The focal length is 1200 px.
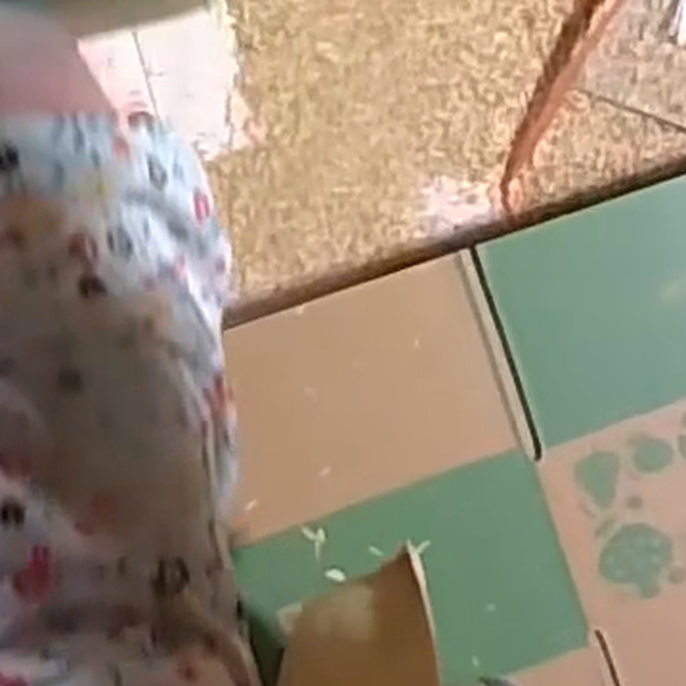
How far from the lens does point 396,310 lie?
0.534 m

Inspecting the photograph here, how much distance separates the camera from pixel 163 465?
40.3 centimetres

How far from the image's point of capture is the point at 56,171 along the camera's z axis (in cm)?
40.6

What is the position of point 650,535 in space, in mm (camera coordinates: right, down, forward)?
(138, 87, 534)

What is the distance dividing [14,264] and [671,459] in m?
0.294

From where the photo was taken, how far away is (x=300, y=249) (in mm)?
607

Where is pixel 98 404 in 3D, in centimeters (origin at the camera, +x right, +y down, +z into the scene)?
(-7.8, 1.9, 40.0)

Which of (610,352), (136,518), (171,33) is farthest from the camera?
(171,33)

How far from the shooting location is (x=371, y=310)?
1.753ft

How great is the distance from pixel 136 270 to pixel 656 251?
0.752 ft

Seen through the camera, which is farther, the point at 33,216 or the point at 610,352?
the point at 610,352

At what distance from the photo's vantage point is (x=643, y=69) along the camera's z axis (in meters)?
0.598

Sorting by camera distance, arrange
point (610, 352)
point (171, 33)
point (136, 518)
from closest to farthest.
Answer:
point (136, 518) → point (610, 352) → point (171, 33)

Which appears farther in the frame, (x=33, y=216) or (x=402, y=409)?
(x=402, y=409)

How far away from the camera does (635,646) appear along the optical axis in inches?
21.20

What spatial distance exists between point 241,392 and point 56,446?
14.9 cm

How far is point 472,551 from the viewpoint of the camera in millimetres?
537

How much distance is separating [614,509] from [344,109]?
0.236m

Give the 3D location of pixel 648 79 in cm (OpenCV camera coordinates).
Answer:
(15.6, -13.5, 59.8)

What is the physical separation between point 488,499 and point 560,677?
86 millimetres

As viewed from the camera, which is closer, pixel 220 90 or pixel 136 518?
pixel 136 518

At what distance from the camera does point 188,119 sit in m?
0.607
